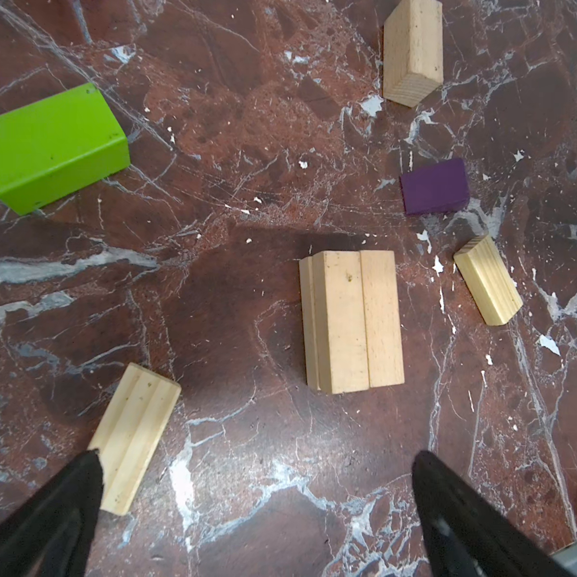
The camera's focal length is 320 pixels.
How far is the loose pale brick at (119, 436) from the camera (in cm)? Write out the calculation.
Actual size ≈ 3.0 cm
Edge pixels: (97, 427), (154, 452)
Apparent size = sqrt((154 - 97)^2 + (452 - 427)^2) = 62 px
Depth = focal length * actual size / apparent size = 320 * 3.0 / 62 = 15.5 cm
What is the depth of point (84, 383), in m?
0.167
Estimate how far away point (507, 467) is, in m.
0.252
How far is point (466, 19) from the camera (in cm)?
28.8
